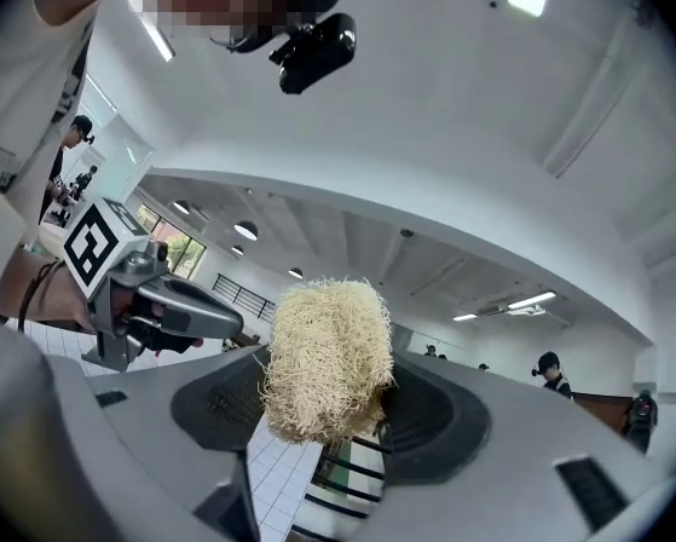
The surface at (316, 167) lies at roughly 1.13 m from the camera.
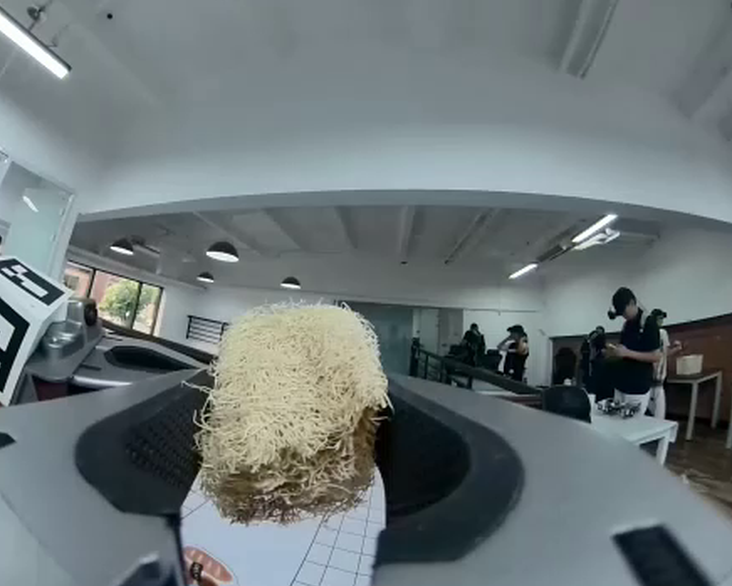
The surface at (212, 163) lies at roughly 1.24 m from the camera.
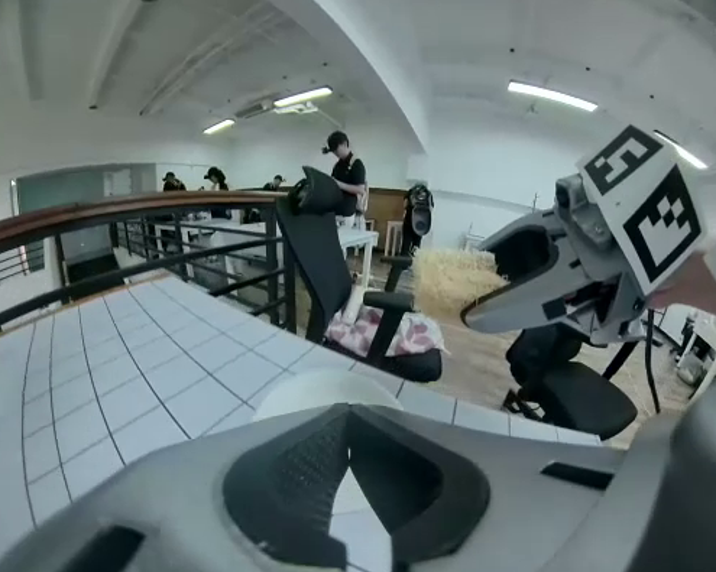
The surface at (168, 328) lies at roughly 0.28 m from the camera.
